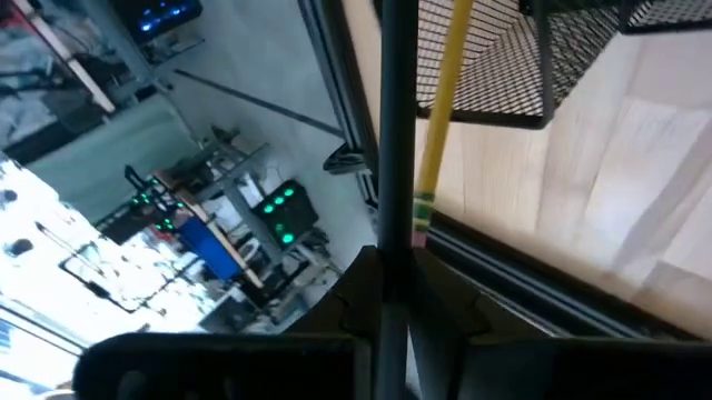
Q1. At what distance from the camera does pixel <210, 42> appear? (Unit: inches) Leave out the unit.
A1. 100.9

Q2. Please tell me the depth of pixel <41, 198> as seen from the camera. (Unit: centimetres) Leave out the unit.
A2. 322.7

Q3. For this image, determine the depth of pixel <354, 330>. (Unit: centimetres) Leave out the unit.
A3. 6.0

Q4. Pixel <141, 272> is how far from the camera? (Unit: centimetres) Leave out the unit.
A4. 363.3

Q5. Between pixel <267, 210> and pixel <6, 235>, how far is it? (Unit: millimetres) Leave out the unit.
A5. 2290

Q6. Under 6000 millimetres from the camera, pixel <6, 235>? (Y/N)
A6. Y.

